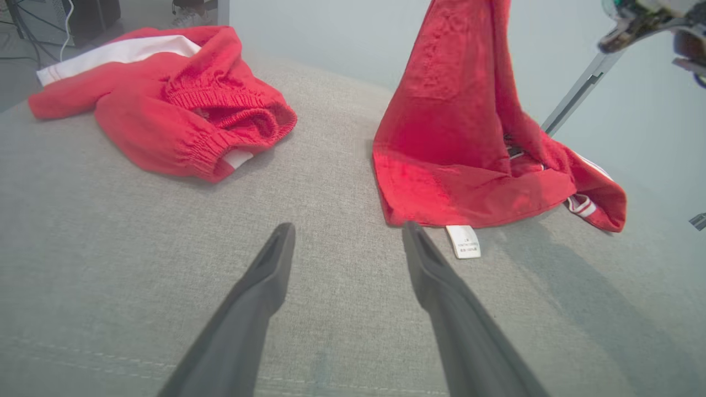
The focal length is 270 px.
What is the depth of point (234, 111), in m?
0.233
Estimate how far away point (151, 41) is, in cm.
25.7
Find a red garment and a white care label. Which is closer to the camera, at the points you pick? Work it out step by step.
Red garment: pixel (452, 182), depth ≈ 27.4 cm
White care label: pixel (464, 239), depth ≈ 24.2 cm
Depths: 24.2 < 27.4
Answer: white care label
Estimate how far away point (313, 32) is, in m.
0.697
